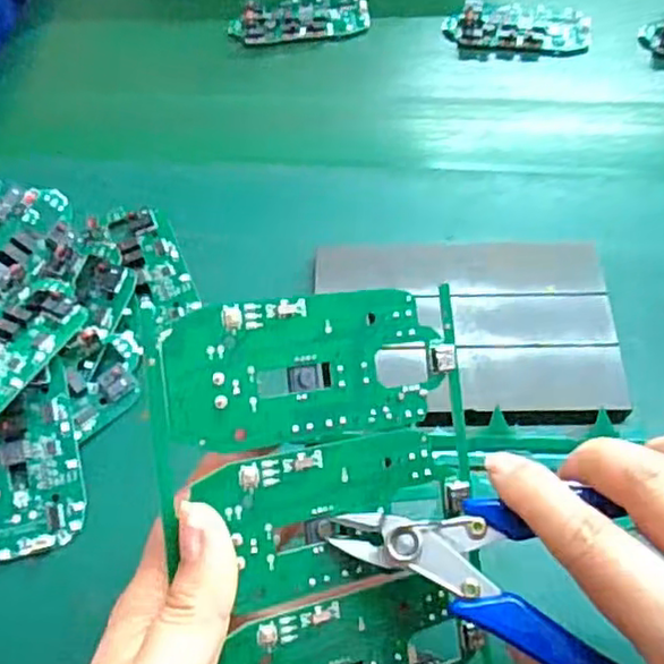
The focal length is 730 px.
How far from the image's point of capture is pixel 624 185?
0.414 m

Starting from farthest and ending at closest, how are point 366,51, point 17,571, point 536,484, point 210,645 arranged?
point 366,51, point 17,571, point 536,484, point 210,645

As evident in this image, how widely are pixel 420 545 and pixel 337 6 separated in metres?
0.417

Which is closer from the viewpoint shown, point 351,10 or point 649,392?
point 649,392

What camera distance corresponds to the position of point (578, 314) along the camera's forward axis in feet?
1.185

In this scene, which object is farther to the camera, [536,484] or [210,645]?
[536,484]

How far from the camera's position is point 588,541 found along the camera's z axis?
0.650 feet

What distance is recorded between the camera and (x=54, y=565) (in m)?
0.323

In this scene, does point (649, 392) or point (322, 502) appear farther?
point (649, 392)

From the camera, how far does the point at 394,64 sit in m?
0.490

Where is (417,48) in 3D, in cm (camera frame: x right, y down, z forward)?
(5.9, -19.4, 49.8)

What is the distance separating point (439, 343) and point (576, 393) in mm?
119

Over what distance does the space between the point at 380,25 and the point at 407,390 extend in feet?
1.161

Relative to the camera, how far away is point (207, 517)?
0.205 meters

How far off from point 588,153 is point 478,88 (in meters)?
0.086

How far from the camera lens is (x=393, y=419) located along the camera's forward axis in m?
0.245

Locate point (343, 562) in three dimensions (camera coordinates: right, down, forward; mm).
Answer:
(4, 74, 235)

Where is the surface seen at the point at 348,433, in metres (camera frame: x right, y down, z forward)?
(0.005, 0.033, 0.237)

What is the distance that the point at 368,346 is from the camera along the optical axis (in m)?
0.243

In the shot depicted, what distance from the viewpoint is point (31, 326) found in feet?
1.130

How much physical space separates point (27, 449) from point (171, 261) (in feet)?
0.401

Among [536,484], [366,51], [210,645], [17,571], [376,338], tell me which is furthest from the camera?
[366,51]

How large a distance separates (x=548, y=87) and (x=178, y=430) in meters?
0.364
